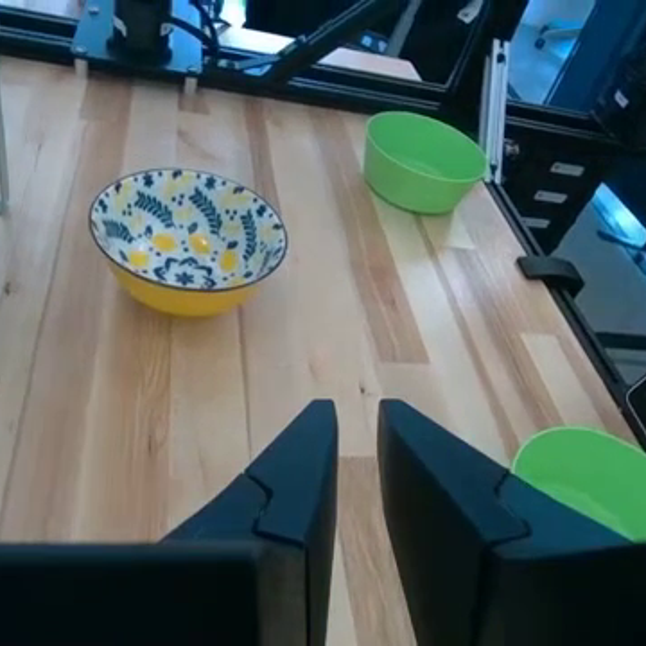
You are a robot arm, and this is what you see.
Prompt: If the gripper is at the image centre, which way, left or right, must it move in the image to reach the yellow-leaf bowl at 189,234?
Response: left

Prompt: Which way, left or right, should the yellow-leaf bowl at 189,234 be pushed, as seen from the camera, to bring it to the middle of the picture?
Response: right

